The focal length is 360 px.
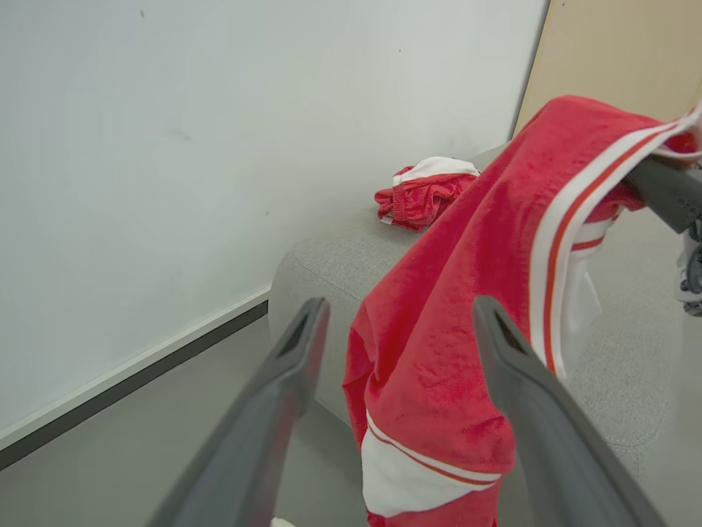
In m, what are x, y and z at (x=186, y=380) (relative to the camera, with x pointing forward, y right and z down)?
(0.749, -0.330, 0.237)

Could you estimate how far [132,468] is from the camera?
23.59 inches

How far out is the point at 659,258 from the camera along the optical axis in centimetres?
50.5

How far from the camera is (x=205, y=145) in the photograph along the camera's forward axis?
0.636 m

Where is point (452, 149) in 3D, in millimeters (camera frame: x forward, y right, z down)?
(1276, 370, -414)

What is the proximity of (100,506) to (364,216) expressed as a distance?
1.987 feet

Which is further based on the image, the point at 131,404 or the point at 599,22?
the point at 599,22

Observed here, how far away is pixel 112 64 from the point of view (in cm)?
50.1

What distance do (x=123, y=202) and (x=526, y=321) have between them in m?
0.614

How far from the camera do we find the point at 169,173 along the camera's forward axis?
0.612m

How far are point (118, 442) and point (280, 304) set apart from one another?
39.2cm

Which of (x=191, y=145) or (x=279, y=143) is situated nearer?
(x=191, y=145)

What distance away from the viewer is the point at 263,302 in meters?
0.887

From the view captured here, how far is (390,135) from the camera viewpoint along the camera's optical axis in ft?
3.235

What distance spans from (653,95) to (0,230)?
1.679 m

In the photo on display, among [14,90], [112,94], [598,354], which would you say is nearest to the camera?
[598,354]

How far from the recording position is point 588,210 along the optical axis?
138 mm

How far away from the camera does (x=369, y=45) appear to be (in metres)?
0.797

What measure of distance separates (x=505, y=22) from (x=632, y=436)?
1.341 metres

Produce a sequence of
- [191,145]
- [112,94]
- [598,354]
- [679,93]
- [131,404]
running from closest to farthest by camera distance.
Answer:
[598,354] < [112,94] < [191,145] < [131,404] < [679,93]

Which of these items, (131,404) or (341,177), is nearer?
(131,404)

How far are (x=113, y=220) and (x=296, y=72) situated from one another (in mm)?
411

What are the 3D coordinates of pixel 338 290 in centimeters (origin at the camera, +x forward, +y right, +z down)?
(48.5, -1.5, 3.7)
